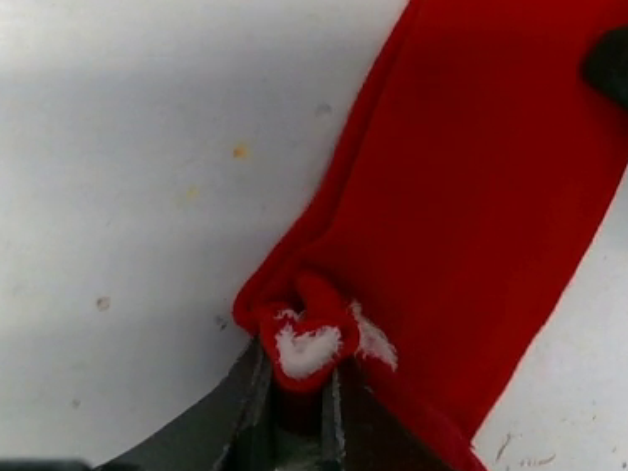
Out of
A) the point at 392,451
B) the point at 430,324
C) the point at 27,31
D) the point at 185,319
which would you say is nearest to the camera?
the point at 392,451

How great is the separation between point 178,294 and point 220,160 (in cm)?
3.1

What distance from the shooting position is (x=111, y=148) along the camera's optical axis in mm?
135

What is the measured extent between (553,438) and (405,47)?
5.02 inches

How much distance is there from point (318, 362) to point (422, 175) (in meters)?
0.055

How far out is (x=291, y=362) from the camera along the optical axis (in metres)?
0.130

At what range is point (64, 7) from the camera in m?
0.127

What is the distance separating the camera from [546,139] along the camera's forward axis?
6.57 inches

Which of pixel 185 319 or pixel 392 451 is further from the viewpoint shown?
pixel 185 319

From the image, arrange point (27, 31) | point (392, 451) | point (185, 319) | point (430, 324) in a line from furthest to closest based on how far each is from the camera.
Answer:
point (430, 324)
point (185, 319)
point (27, 31)
point (392, 451)

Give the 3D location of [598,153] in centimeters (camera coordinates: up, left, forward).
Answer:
(2.2, -7.6, 17.4)

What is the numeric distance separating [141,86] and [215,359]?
62 mm

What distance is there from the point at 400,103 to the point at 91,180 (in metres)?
0.071

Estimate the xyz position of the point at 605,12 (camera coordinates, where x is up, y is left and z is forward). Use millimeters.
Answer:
(56, -73, 164)

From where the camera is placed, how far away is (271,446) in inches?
4.69

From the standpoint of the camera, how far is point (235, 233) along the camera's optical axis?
0.485 feet

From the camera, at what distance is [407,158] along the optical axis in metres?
0.157

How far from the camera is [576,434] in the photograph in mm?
203

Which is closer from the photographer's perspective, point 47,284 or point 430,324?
point 47,284

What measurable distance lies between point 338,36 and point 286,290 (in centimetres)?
5.8

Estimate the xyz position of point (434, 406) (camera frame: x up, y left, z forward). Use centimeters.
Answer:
(-4.6, -3.2, 17.3)

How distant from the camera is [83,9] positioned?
128mm

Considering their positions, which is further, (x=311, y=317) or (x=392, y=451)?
(x=311, y=317)
